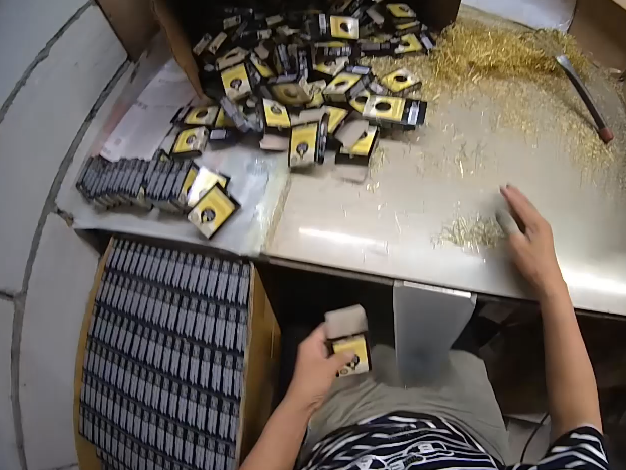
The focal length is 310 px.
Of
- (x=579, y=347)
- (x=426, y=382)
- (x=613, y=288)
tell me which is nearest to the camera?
(x=579, y=347)

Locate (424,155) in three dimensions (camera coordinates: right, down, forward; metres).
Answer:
(0.173, -0.131, 0.460)

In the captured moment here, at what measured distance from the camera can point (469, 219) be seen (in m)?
0.409

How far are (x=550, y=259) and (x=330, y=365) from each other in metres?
0.320

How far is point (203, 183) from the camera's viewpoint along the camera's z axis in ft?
1.556

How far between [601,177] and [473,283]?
1.188 ft

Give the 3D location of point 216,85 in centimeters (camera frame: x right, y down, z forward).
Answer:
(-20.9, -30.4, 55.9)

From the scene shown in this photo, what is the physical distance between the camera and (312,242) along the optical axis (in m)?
0.443

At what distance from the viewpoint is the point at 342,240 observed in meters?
0.436

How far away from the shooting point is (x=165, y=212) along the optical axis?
51.3 cm

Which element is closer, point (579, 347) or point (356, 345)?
point (579, 347)

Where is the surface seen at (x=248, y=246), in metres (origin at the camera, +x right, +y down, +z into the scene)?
(-0.097, 0.015, 0.459)

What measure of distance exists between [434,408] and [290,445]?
25.9 cm

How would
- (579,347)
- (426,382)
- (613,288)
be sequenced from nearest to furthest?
(579,347)
(613,288)
(426,382)

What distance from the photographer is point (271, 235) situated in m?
0.462

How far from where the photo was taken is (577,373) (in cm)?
23.8

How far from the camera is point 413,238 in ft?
1.367

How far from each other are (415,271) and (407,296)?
38mm

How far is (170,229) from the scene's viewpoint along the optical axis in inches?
19.54

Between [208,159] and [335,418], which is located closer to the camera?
[335,418]

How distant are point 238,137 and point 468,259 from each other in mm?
431

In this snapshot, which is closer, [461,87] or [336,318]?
[336,318]

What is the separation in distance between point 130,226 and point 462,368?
2.219ft
